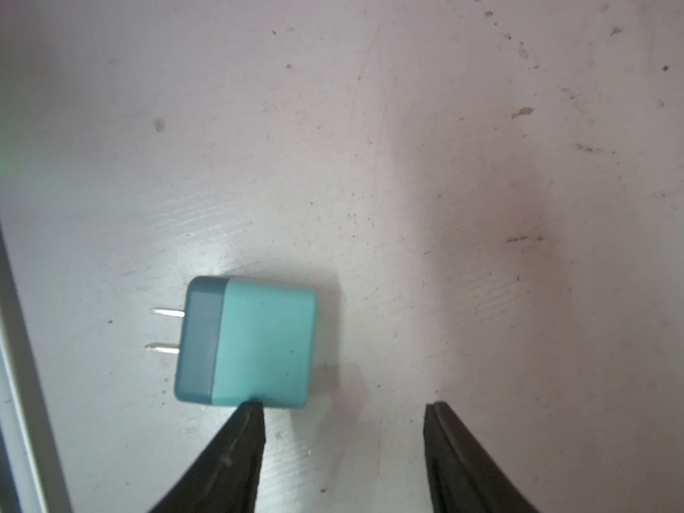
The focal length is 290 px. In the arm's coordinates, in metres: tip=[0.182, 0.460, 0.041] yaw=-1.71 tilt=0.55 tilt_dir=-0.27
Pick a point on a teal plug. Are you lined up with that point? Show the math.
Teal plug: pixel (259, 342)
Going straight down, the gripper lands at: (348, 389)
Offset right in the picture ~ -0.032 m
Offset up in the picture ~ 0.023 m
Picture right, in the arm's axes = (cos(yaw), sin(yaw)) = (cos(-1.71), sin(-1.71)) = (-0.139, -0.990)
Picture up, in the arm's axes = (-sin(yaw), cos(yaw)) = (0.990, -0.139)
Move = offset right * picture right + offset up * picture up = -0.032 * (-0.139, -0.990) + 0.023 * (0.990, -0.139) = (0.027, 0.028) m
New position = tip + move = (0.182, 0.460) + (0.027, 0.028) = (0.209, 0.488) m
Distance to move = sqrt(0.027**2 + 0.028**2) = 0.039 m
Lined up (within 0.02 m)? 0.039 >= 0.02, so no
